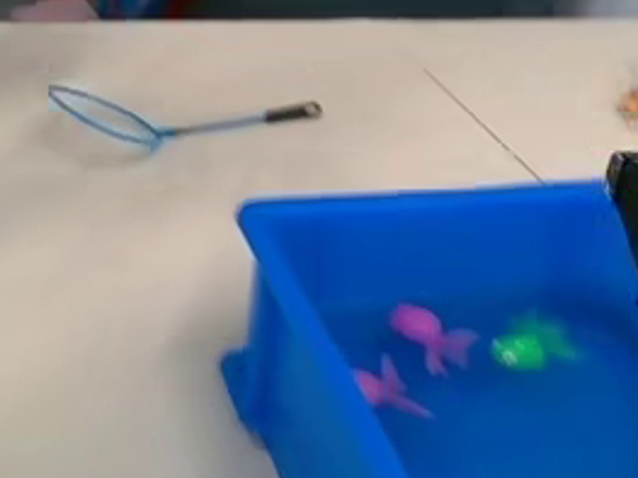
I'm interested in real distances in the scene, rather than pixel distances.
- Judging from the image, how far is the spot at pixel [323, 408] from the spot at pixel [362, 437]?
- approximately 3.0cm
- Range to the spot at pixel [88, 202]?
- approximately 48.9cm
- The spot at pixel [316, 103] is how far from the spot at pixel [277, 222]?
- approximately 27.8cm
